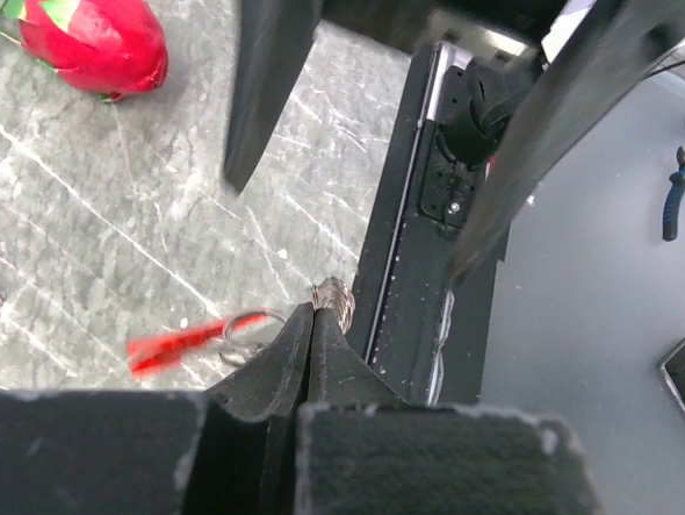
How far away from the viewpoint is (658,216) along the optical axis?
60.2 cm

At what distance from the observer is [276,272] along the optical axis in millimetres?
417

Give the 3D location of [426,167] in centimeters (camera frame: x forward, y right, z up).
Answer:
(49.5, 9.1, 9.7)

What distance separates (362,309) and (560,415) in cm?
24.0

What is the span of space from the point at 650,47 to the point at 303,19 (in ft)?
0.313

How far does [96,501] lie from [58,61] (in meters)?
0.409

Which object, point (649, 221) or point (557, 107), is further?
point (649, 221)

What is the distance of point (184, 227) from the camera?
0.400 m

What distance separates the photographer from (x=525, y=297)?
19.52 inches

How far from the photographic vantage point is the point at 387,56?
1.727 feet

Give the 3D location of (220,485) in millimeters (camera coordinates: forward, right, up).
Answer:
(42, -12, -21)

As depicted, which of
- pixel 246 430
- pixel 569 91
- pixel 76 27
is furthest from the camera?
pixel 76 27

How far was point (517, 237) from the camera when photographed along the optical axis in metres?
0.514

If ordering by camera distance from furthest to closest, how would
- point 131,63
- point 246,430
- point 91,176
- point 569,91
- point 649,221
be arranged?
point 649,221, point 91,176, point 131,63, point 569,91, point 246,430

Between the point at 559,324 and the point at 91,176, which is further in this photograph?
the point at 559,324

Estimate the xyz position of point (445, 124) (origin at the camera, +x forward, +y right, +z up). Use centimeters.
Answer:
(50.5, 11.3, 14.6)

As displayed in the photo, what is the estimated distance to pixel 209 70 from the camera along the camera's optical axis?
0.448m

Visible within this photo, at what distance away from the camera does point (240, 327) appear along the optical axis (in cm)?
39.3

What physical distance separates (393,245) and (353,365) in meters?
0.375

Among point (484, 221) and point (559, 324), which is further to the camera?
point (559, 324)

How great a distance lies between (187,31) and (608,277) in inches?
21.39

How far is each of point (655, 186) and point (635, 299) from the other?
0.572 ft

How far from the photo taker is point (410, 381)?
0.429 meters
